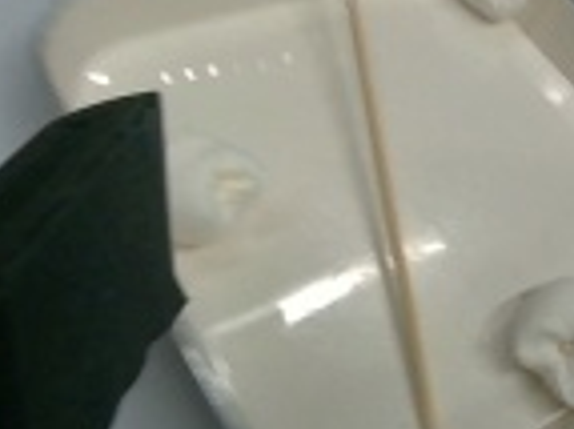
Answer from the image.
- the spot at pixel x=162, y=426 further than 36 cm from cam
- no
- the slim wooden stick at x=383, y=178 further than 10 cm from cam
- yes
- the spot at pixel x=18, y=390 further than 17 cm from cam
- no
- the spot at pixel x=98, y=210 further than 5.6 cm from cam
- yes
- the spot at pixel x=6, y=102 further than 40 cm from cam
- no
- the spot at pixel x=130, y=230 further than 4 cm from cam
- yes
